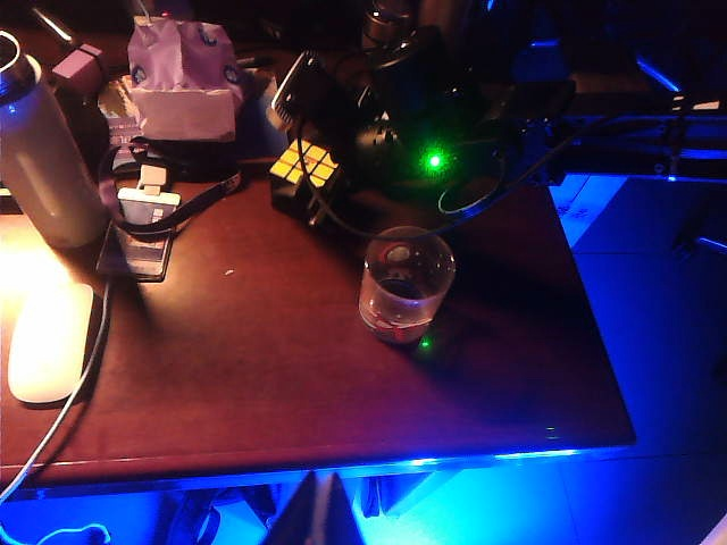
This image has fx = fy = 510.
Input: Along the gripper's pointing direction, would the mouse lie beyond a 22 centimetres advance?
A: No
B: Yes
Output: B
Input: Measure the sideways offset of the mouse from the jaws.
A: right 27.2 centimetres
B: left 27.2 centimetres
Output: B
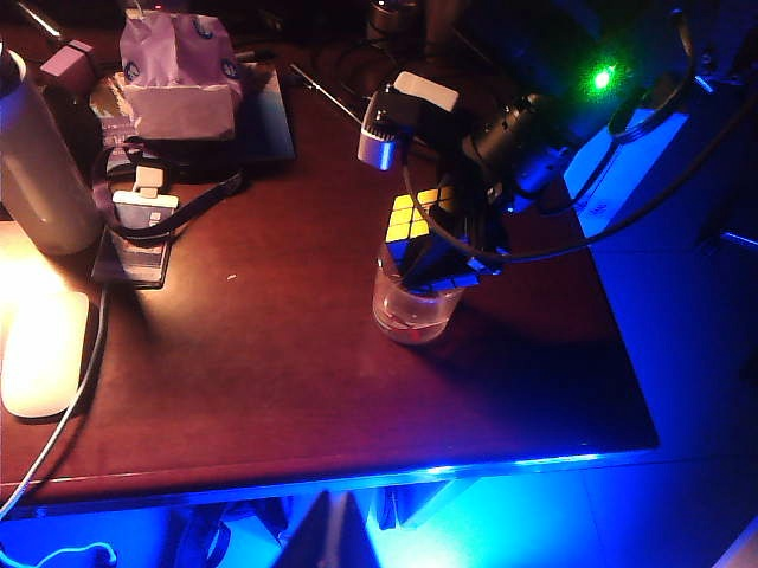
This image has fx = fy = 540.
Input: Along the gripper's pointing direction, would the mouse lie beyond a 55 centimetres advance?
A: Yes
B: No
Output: B
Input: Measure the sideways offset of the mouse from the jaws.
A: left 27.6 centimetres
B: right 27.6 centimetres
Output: A
